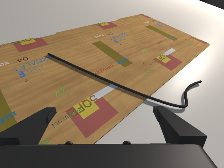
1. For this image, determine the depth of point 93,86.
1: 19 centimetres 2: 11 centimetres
1: 19 centimetres
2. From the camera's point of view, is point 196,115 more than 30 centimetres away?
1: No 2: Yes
1: No
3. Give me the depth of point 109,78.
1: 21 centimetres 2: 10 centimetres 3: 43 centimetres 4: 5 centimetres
1: 21 centimetres
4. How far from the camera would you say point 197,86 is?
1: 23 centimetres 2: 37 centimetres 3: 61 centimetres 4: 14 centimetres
1: 23 centimetres
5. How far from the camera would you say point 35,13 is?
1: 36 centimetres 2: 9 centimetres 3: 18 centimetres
1: 36 centimetres
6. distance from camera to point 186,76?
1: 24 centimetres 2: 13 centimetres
1: 24 centimetres
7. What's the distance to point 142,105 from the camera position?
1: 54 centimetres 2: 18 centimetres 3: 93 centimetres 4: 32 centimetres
2: 18 centimetres
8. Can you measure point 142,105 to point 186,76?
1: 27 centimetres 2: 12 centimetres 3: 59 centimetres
2: 12 centimetres
